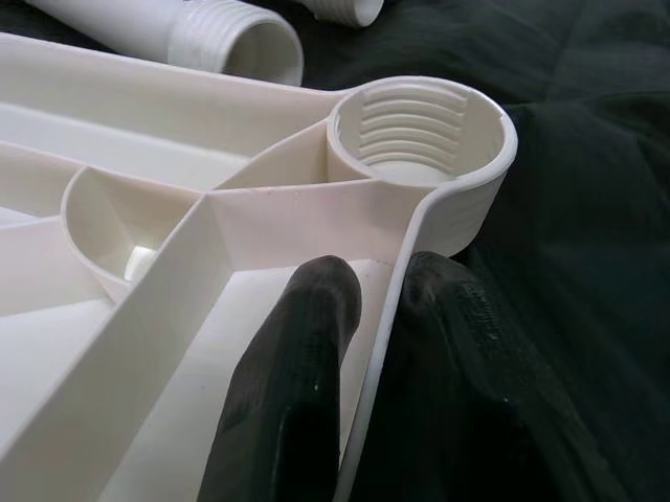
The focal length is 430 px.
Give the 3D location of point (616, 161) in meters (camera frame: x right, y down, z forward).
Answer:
(0.120, -0.038, 0.184)

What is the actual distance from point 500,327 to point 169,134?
166 millimetres

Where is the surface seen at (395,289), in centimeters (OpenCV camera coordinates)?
(1.1, 0.8, 8.8)

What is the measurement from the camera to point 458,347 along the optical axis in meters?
0.063

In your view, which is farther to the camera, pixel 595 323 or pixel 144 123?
pixel 144 123

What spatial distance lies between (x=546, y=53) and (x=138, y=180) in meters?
0.265

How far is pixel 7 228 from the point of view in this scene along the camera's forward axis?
0.126 meters

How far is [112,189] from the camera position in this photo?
0.141 metres

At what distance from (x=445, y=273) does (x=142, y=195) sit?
0.105 meters

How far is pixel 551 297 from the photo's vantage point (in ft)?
0.449

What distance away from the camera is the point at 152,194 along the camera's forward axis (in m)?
0.137

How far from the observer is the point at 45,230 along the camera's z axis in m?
0.128

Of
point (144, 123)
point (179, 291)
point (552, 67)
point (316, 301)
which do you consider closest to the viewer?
point (316, 301)

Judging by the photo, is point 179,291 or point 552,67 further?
point 552,67

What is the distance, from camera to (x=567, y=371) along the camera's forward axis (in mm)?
124

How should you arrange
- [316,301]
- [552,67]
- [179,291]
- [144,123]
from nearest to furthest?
[316,301] → [179,291] → [144,123] → [552,67]

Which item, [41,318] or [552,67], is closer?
[41,318]

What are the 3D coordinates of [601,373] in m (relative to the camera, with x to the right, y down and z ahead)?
(0.074, 0.035, 0.120)

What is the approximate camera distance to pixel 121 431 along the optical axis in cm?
10.6

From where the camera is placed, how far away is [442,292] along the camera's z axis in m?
0.073

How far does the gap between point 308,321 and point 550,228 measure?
121 mm

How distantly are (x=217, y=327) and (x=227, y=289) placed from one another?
1.4 cm

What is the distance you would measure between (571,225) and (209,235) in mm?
127
